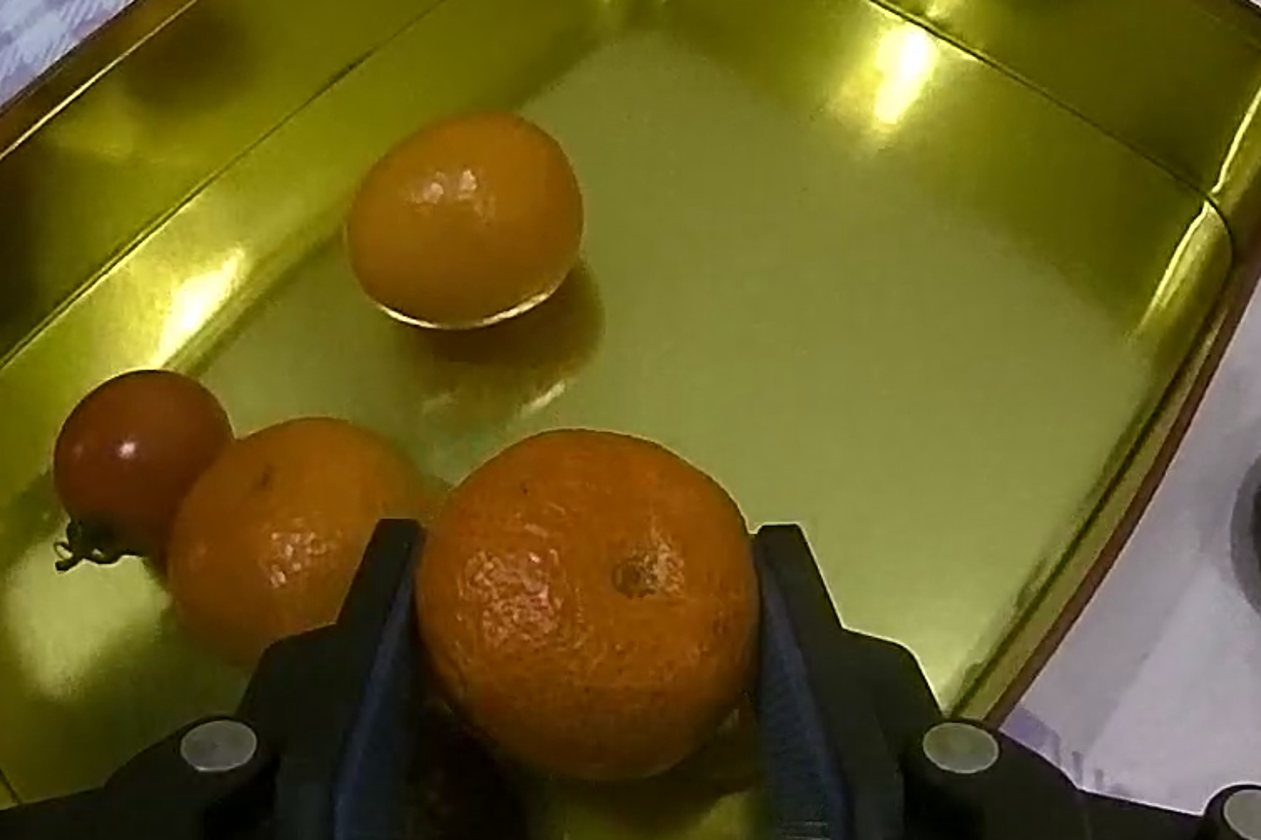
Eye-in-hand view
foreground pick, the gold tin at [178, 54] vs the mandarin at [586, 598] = mandarin
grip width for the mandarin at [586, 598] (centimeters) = 3.5
